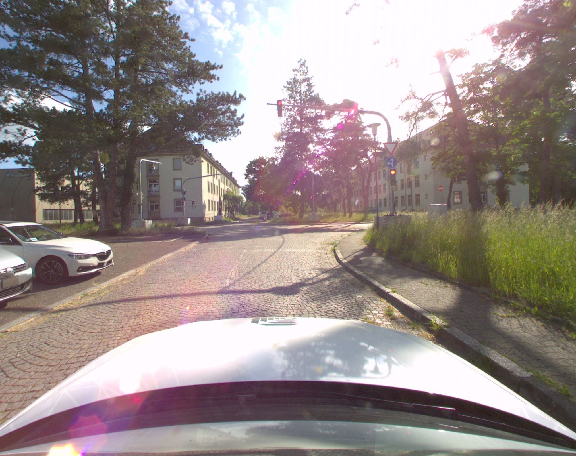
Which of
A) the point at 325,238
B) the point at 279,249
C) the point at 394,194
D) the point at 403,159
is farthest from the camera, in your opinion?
the point at 394,194

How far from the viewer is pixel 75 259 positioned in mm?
6325

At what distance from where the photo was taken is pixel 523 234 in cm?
556

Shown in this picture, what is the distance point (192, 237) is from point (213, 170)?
135 ft

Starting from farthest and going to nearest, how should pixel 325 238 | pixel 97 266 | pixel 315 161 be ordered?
pixel 315 161
pixel 325 238
pixel 97 266

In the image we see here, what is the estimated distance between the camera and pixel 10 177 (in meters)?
43.7

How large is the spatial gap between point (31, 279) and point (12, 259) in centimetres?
47

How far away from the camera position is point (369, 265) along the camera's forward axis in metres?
7.52

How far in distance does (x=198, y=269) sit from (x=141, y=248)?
250 inches

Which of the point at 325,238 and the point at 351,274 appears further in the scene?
the point at 325,238

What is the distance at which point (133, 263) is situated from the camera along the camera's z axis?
8.99 metres

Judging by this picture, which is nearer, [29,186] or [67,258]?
[67,258]

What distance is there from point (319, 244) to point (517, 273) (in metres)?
9.10

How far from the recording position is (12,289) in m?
4.60

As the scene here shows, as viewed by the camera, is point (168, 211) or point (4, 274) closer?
point (4, 274)

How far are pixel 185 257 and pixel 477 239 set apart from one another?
8856mm

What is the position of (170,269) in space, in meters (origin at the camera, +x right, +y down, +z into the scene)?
(-3.40, 1.17, 7.85)

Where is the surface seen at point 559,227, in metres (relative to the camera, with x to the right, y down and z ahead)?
(4.51, -0.02, 4.99)

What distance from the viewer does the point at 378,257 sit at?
8.77 metres

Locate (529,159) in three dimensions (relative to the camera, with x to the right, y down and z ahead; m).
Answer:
(19.97, -5.65, 24.27)

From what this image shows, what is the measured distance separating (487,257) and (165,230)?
21070 mm

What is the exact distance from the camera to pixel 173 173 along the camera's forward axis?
150 ft

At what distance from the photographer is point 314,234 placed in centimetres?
1831
